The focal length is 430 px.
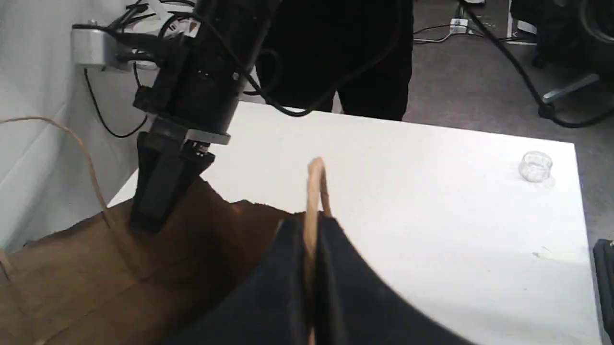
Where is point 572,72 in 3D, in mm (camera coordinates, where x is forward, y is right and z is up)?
(2055, 1278, 354)

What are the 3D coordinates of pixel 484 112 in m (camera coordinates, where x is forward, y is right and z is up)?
(1.938, 0.812, 0.157)

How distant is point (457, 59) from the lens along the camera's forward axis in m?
2.281

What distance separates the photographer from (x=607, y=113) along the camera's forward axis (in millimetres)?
1793

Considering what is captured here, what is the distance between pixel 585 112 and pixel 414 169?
5.056 ft

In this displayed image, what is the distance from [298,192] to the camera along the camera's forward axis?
2.263 feet

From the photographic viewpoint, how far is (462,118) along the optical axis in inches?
75.50

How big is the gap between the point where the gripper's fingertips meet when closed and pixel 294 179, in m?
0.589

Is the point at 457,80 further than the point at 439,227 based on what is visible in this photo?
Yes

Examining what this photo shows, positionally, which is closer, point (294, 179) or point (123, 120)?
point (294, 179)

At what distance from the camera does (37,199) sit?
130.7 centimetres

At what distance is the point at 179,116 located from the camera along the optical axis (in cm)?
32.7

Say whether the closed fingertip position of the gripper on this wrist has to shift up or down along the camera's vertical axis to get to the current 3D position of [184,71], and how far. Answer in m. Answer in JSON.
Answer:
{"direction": "up", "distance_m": 0.087}

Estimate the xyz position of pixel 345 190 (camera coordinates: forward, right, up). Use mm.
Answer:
(683, 68, -68)

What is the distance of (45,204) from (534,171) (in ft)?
4.390

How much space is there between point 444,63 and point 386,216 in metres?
1.828

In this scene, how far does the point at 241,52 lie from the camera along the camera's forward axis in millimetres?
334

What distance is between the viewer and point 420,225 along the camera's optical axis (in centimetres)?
61.9

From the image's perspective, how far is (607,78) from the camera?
6.018 feet

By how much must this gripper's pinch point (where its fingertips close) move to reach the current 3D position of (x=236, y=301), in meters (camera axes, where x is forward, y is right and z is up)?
(-0.047, -0.013, 0.003)

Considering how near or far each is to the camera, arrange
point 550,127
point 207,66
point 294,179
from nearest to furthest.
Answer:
1. point 207,66
2. point 294,179
3. point 550,127

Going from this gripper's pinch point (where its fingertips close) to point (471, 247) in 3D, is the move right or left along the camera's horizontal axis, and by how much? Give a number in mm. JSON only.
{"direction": "right", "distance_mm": 227}

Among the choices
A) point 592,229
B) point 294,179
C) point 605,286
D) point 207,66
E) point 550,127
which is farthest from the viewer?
point 550,127

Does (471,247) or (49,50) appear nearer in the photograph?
(471,247)

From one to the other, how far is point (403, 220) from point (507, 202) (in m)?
0.154

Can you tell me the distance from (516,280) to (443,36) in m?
2.146

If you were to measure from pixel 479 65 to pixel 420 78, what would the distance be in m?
0.315
